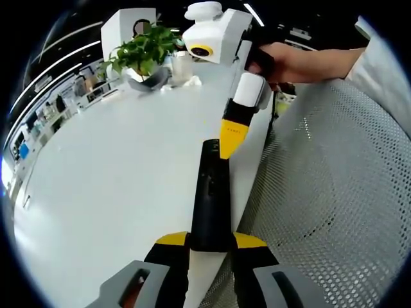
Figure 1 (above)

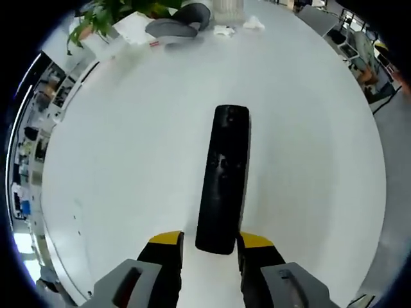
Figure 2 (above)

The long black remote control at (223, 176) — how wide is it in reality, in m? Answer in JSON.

{"answer_m": 0.041}

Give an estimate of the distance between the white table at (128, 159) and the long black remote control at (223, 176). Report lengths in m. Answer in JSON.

{"answer_m": 0.131}

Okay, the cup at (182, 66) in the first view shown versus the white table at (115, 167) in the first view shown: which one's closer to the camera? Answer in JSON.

{"answer": "white table"}

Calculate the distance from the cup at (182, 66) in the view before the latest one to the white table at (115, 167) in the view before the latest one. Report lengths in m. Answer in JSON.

{"answer_m": 0.449}

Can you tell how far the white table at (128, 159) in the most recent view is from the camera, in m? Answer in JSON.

{"answer_m": 0.161}

